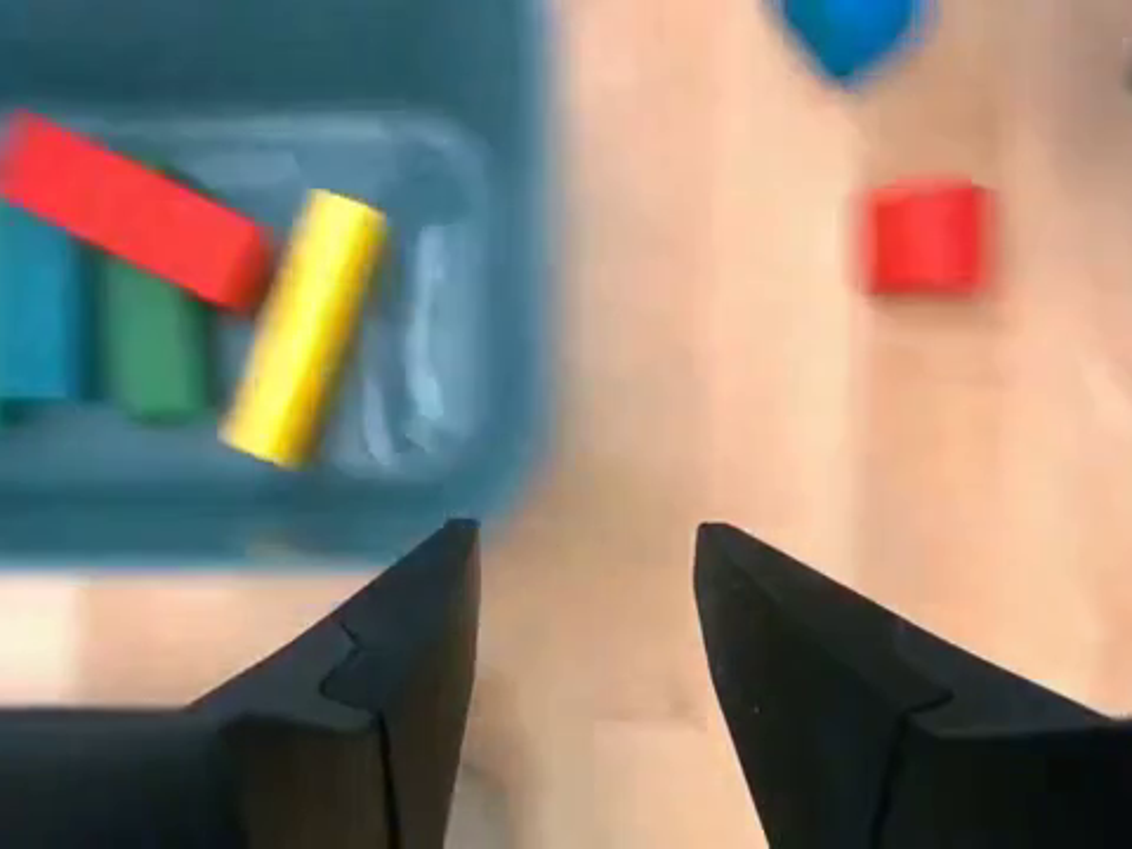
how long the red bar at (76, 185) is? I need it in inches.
3.0 inches
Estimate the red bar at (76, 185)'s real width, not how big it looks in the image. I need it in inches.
1.0 inches
